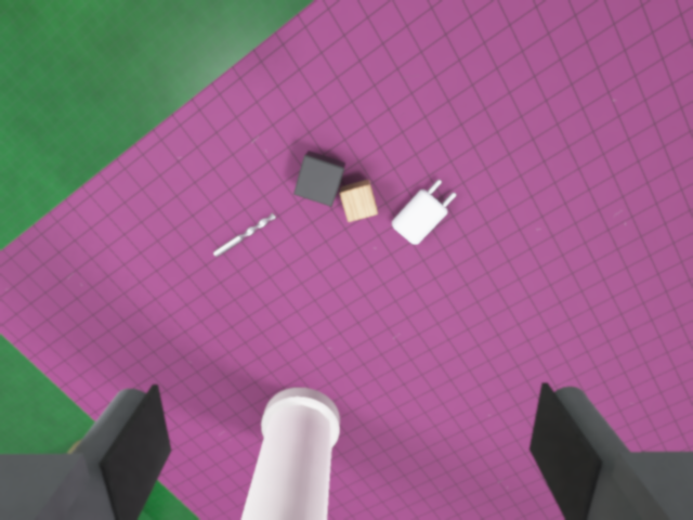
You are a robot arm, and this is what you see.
- measured fingertip distance to the cube at <319, 178>: 283 millimeters
- forward gap from the gripper tips along the approach axis to the plug: 298 millimeters
- the drill bit distance (gripper tips): 337 millimeters
- fingertip plane to the spot at <322, 265>: 318 millimeters
- the cube at <358, 200> ahead of fingertips along the gripper's pointing direction: 289 millimeters
